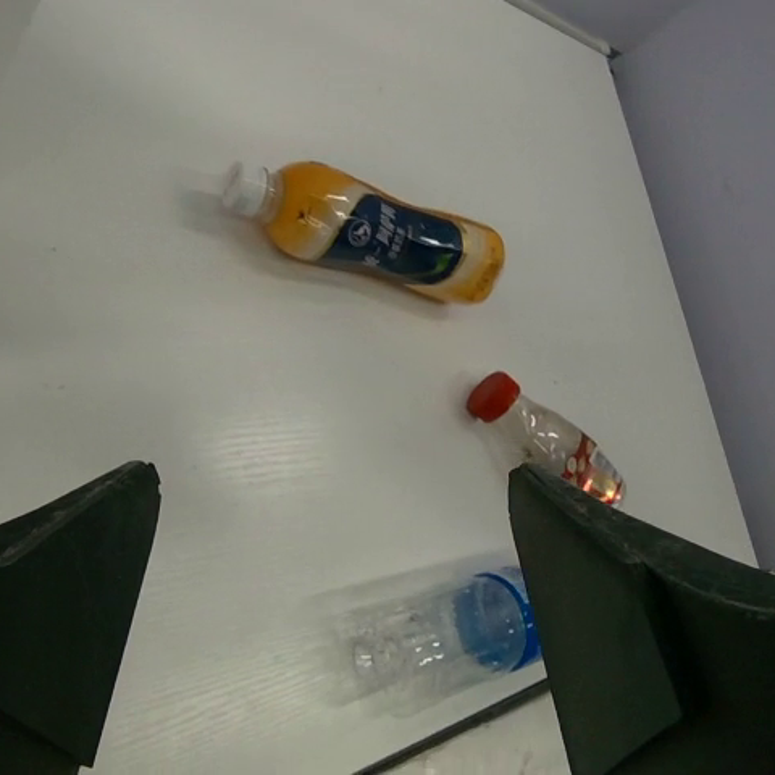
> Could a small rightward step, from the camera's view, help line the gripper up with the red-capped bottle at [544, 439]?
Yes.
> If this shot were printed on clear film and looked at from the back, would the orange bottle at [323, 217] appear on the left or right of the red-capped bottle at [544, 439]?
Right.
